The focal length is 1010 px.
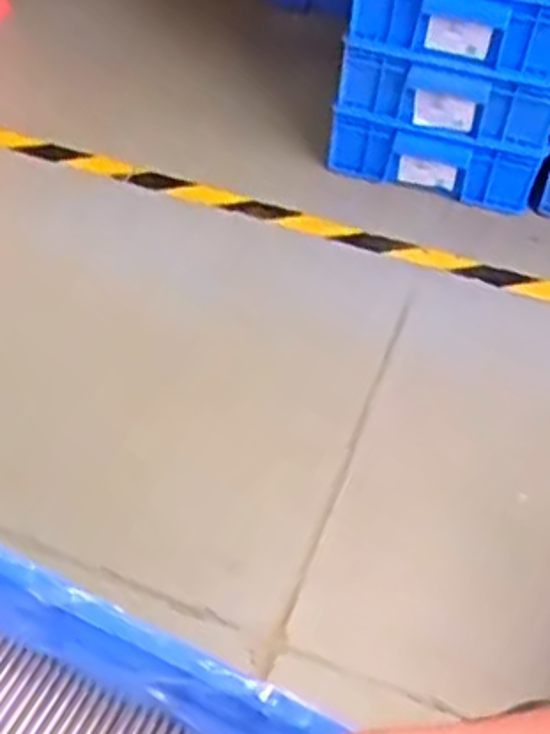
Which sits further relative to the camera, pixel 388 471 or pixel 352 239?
pixel 352 239

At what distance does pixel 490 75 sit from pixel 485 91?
2.7 cm

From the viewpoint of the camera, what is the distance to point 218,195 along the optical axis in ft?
4.506

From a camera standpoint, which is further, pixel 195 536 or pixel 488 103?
pixel 488 103

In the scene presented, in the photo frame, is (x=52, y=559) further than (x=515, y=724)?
Yes

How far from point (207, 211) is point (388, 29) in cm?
32.6

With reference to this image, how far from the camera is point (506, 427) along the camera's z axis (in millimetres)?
1249

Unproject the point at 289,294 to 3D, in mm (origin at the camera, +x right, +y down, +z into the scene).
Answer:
(17, -94, 1324)

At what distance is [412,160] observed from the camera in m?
1.400

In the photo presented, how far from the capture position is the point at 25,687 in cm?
66.6

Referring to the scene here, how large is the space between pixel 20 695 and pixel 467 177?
977 mm

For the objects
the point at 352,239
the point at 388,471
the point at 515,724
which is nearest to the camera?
the point at 515,724

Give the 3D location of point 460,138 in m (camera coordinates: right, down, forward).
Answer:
(0.243, -0.301, 1.361)

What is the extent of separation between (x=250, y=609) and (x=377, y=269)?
517 millimetres

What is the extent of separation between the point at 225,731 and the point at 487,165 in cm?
95.7

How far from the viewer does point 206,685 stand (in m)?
0.604

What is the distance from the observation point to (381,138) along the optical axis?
1386 millimetres

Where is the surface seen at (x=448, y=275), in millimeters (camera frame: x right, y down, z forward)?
(220, -118, 1320)

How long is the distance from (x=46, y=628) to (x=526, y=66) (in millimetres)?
936

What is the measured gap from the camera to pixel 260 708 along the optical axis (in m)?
0.597

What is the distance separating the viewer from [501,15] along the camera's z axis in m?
1.219

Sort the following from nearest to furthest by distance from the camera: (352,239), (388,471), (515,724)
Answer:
(515,724), (388,471), (352,239)

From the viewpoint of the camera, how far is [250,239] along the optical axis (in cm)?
134.1
